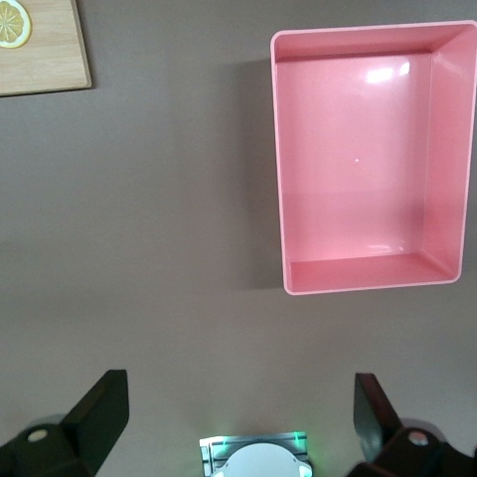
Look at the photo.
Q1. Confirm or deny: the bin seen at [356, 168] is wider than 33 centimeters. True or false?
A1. False.

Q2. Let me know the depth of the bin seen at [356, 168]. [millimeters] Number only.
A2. 573

